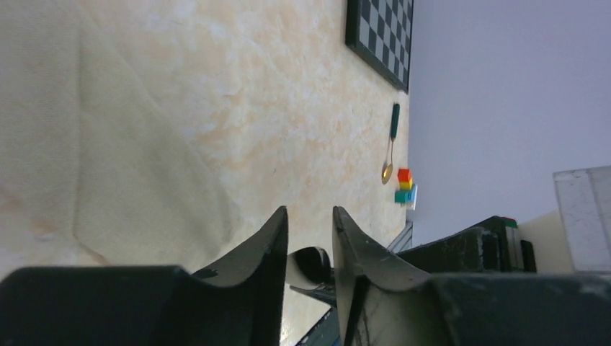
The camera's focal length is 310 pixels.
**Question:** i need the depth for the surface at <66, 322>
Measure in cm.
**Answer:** 3.0 centimetres

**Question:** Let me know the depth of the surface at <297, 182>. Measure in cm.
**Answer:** 37.9 centimetres

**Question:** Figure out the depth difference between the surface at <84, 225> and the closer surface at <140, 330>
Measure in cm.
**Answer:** 13.7 centimetres

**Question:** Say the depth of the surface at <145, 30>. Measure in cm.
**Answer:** 20.5 centimetres

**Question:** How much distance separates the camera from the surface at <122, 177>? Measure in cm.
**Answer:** 18.4 centimetres

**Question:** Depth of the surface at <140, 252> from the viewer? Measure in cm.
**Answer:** 19.3 centimetres

